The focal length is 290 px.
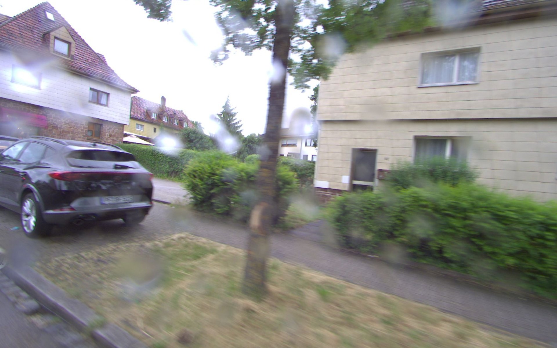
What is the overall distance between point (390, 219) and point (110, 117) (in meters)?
25.3

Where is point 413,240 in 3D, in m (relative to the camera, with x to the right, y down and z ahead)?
(2.35, 1.00, 5.03)

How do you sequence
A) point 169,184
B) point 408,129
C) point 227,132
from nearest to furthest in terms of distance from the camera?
point 408,129, point 169,184, point 227,132

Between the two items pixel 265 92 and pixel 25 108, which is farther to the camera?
pixel 25 108

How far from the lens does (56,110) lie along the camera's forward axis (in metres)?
20.1

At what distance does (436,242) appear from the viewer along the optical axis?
4.86m

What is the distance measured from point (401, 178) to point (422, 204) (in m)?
3.33

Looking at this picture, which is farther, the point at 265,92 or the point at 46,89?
the point at 46,89

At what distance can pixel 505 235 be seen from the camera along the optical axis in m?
4.22

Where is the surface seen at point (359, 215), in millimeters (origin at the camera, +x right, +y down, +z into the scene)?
(1504, 606, 5414)

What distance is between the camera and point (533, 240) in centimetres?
426

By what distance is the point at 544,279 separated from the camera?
403 centimetres

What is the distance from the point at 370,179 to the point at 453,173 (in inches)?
131

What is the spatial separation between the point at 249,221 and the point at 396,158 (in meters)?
5.95

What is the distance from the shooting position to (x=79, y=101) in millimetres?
21677

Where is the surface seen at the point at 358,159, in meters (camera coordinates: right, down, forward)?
(2.99, -0.81, 10.83)

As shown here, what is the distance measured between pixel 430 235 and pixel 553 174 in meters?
5.95

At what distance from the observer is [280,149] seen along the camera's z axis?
113 inches

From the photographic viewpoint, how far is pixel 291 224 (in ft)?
22.5

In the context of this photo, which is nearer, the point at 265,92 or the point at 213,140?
the point at 265,92

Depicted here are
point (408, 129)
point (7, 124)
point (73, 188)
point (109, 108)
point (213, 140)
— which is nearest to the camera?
point (73, 188)

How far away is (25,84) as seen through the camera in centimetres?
1901

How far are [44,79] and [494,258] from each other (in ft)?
85.3
